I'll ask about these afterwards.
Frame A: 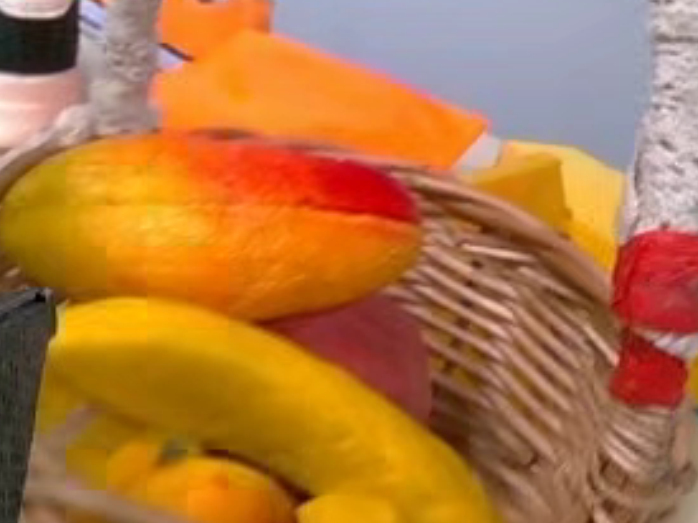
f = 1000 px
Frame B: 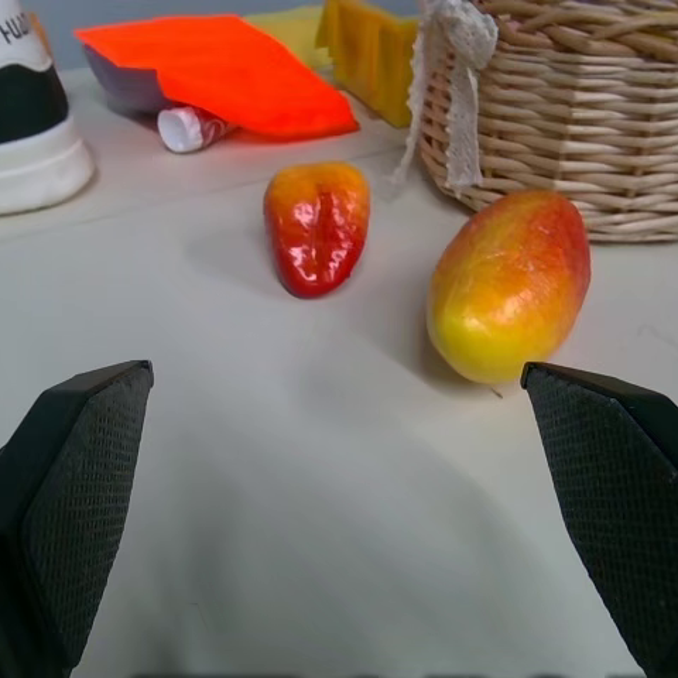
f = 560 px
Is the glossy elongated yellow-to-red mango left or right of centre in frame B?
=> right
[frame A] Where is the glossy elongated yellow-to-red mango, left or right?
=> left
